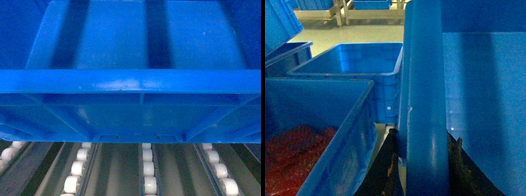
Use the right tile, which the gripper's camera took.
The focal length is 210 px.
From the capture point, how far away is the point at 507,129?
0.23m

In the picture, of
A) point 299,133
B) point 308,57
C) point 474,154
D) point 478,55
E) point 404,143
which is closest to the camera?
point 404,143

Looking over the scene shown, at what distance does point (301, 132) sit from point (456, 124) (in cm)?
43.9

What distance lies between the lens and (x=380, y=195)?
6.3 cm

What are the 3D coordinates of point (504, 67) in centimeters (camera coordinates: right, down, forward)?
(14.5, -4.0, 26.4)

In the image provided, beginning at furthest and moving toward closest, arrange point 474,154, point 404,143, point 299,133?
point 299,133, point 474,154, point 404,143

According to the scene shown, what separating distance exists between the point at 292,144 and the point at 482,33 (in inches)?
18.46

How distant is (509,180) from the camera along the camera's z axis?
210 millimetres

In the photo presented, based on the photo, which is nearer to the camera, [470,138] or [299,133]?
[470,138]

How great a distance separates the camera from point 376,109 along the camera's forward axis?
1.924 feet

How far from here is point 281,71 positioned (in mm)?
758

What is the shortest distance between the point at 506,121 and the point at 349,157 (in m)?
0.26

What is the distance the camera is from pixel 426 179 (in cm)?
7.0

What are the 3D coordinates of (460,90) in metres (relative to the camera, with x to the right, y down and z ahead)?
(0.083, -0.010, 0.258)

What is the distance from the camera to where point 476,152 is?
0.744 feet

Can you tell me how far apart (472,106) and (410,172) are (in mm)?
199

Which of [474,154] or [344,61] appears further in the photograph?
[344,61]

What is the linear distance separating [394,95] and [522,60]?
1.174ft

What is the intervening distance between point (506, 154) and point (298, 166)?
393 millimetres

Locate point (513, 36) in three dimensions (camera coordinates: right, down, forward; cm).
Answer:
(16.5, -8.7, 27.8)

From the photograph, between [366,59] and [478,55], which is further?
[366,59]

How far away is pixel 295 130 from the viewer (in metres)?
0.55

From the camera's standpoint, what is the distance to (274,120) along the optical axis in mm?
585
